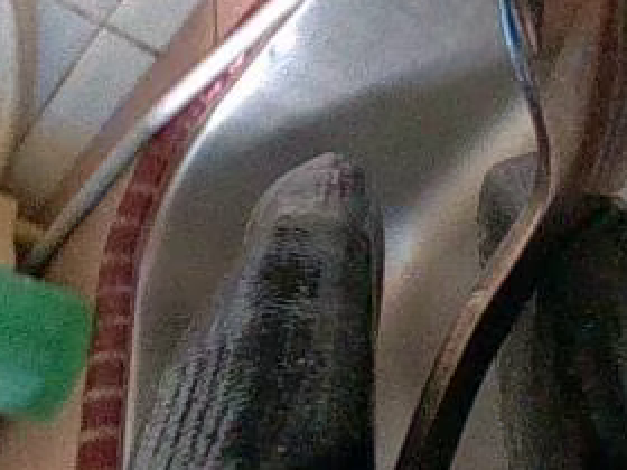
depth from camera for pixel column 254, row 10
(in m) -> 0.415
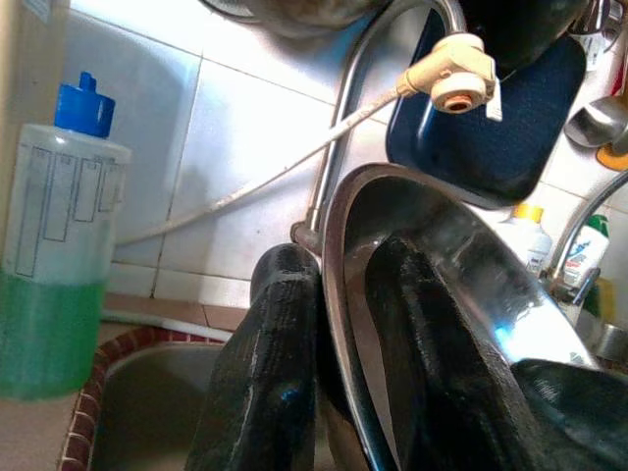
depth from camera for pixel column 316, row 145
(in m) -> 0.410
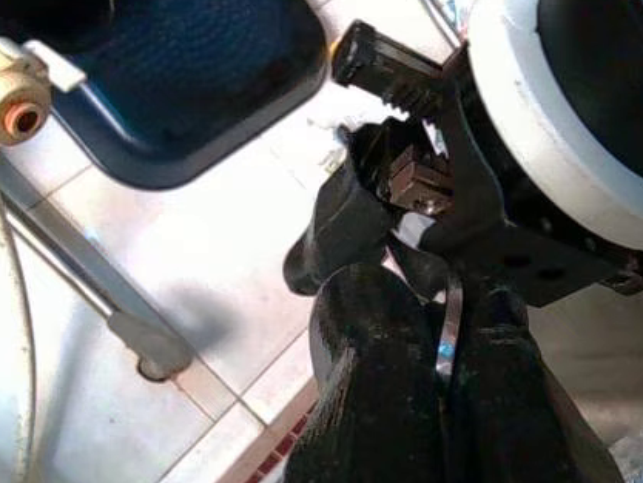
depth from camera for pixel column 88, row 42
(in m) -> 0.527
